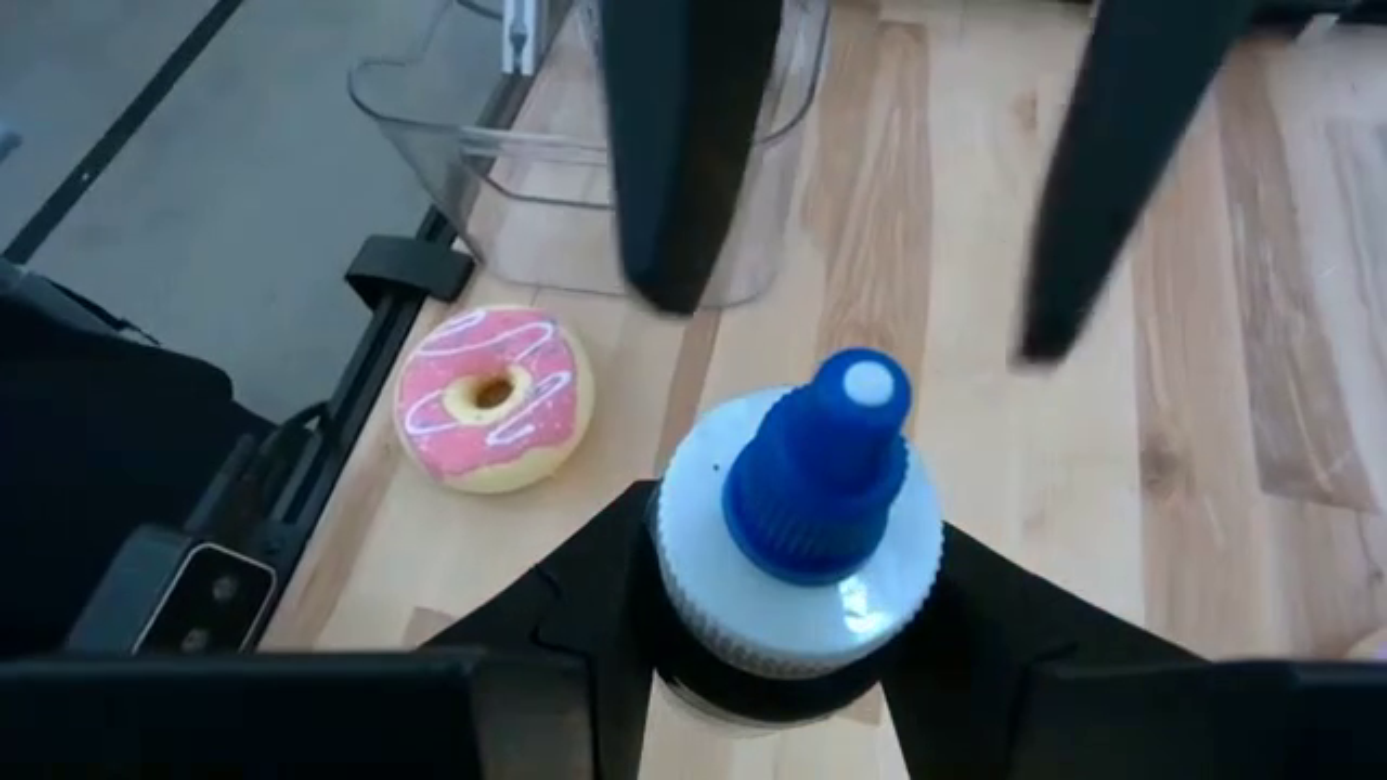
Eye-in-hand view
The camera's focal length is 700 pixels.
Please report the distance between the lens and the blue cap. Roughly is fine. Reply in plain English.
Close to 63 mm.
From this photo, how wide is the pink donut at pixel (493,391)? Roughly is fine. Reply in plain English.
Probably around 77 mm.
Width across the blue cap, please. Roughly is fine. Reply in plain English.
It measures about 14 mm.
